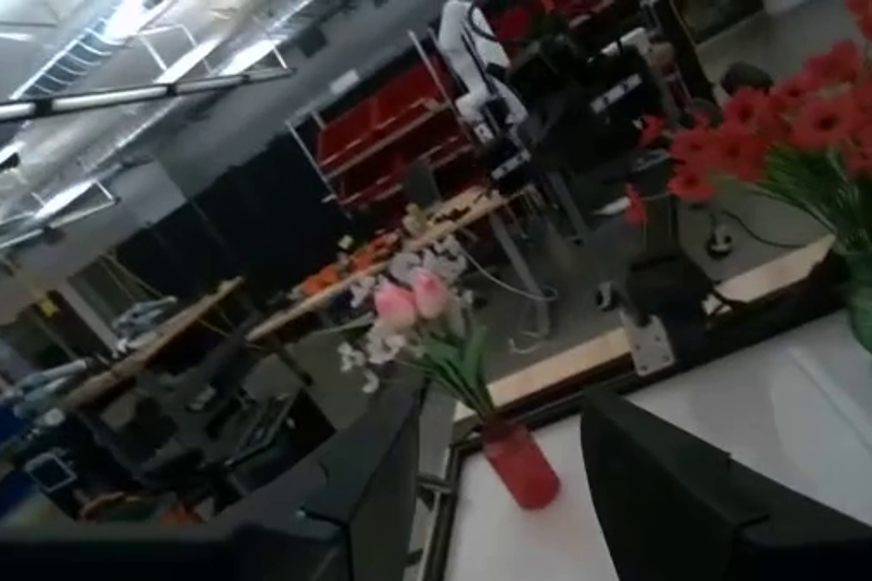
Operator: Before I do anything, I need to know how wide the red vase at [514, 451] is.
Robot: 55 mm
Operator: Estimate how far from the lens the red vase at [514, 451] is.
Robot: 643 mm
